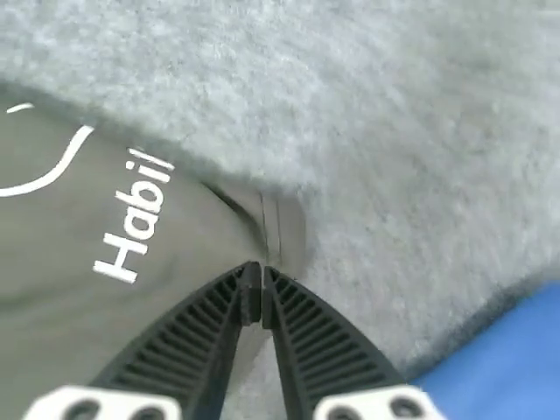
<question>Please identify which of the white lettering at [139, 213] and point [458, 65] is nearest the camera.</question>
<answer>white lettering at [139, 213]</answer>
<question>From the camera, how far is point [247, 404]? (Unit: inches) Digits only.</question>
<answer>8.0</answer>
<question>Tell me if point [384, 140] is beyond 5.2 inches from the camera. Write 1 for yes and 0 for no.</question>
<answer>1</answer>
<question>Estimate depth: point [505, 191]. (Unit: inches) Digits only.</question>
<answer>8.0</answer>
<question>I need the actual distance from point [247, 404] to the white lettering at [139, 213], not the on-screen one. (Unit: inches) Digits only.</question>
<answer>4.5</answer>
<question>What distance separates point [59, 130] from the camera? (Unit: inches) Digits only.</question>
<answer>6.0</answer>
<question>Which has the larger depth value, point [54, 140] or point [435, 267]?</question>
<answer>point [435, 267]</answer>
